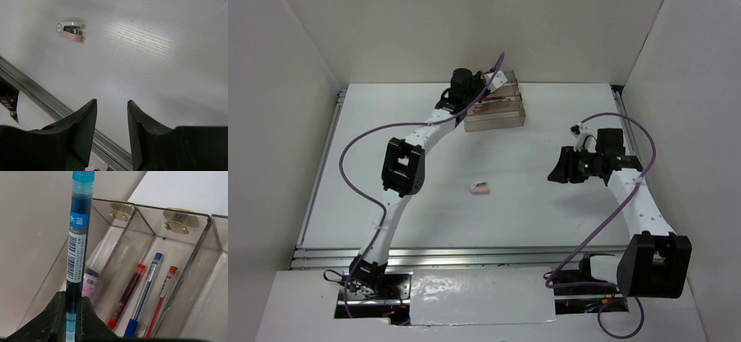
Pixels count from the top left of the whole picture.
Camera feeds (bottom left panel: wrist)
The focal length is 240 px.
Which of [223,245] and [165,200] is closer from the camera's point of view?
[223,245]

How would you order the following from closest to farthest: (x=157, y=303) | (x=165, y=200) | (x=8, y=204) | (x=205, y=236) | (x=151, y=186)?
(x=205, y=236), (x=8, y=204), (x=157, y=303), (x=165, y=200), (x=151, y=186)

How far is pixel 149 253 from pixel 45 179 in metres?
0.150

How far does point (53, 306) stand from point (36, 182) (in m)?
0.187

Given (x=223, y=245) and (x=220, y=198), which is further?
(x=220, y=198)

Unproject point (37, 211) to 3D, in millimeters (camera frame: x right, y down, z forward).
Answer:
(-89, -52, 277)

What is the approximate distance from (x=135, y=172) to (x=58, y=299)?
0.285 metres

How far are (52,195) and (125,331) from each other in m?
0.178

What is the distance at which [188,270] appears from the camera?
0.707ft

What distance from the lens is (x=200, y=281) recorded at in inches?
10.07

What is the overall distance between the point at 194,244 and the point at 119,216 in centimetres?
9.6

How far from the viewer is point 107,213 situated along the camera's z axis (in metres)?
0.330

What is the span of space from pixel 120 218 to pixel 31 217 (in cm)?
11.3

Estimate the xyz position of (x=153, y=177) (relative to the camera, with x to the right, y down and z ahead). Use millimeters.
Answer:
(55, -112, 365)

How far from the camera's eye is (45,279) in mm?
312

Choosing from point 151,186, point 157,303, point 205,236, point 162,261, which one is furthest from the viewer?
point 151,186

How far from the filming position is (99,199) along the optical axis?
1.014ft

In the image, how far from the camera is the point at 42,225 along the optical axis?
0.289 m

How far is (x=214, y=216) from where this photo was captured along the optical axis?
0.221m

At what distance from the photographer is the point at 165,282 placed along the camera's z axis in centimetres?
27.7

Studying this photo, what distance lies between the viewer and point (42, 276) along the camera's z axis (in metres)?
0.316

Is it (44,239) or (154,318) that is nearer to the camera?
(154,318)

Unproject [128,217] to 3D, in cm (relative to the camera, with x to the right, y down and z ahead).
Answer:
(1.6, -4.7, 30.5)
